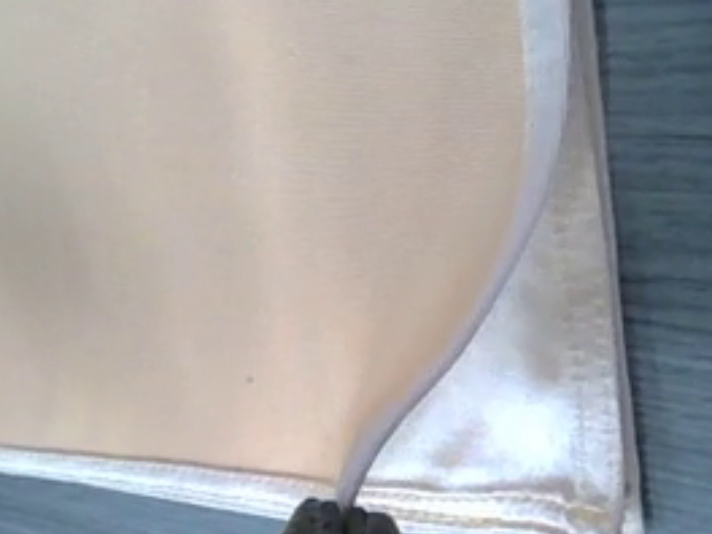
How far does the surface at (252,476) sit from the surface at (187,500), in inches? 1.0 in or so.
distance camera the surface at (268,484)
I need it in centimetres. Roughly 22.6 cm from the viewpoint.
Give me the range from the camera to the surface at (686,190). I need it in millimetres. About 153 mm.
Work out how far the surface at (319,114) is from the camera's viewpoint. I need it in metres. Roughly 0.181 m from the viewpoint.
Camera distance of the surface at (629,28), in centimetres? Somewhere near 14.9 cm.
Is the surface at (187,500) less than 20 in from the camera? Yep.
